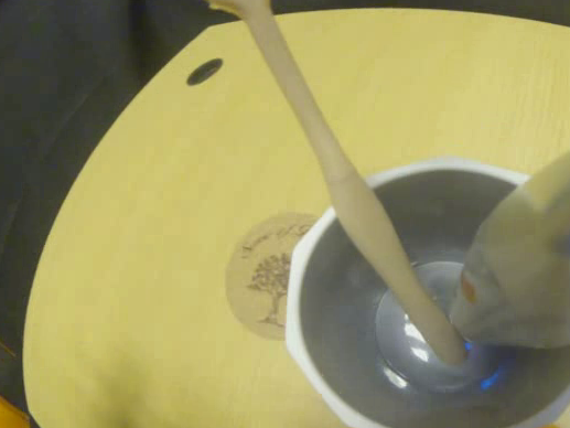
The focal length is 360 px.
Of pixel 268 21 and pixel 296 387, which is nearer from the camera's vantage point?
pixel 268 21

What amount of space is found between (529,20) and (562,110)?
0.18m

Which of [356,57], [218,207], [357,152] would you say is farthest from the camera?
[356,57]

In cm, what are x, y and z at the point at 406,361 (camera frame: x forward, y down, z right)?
(12.9, 6.9, 4.5)

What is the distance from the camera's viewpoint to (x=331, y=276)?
10.4 centimetres

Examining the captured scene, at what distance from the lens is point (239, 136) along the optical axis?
0.32 meters

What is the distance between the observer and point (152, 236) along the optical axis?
1.011 ft

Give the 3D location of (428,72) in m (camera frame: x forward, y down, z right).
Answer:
(0.273, -0.145, 0.113)

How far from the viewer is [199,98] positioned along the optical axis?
0.39 metres

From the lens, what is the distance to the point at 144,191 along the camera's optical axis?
13.61 inches

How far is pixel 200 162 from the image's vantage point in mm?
325

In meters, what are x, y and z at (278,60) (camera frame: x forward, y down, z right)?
(0.080, -0.041, -0.005)

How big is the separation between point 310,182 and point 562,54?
0.27m

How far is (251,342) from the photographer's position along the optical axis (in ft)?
0.72

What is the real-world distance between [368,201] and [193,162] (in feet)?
0.90

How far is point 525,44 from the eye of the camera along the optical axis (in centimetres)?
25.1

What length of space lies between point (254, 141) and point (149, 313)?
0.18 m

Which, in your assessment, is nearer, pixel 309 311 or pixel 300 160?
pixel 309 311

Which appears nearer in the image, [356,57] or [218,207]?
[218,207]

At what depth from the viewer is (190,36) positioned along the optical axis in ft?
2.22

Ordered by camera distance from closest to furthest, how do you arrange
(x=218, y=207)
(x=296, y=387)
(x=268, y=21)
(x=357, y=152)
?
(x=268, y=21), (x=296, y=387), (x=357, y=152), (x=218, y=207)

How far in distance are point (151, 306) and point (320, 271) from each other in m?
0.23

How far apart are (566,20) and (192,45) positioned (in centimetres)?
54.1
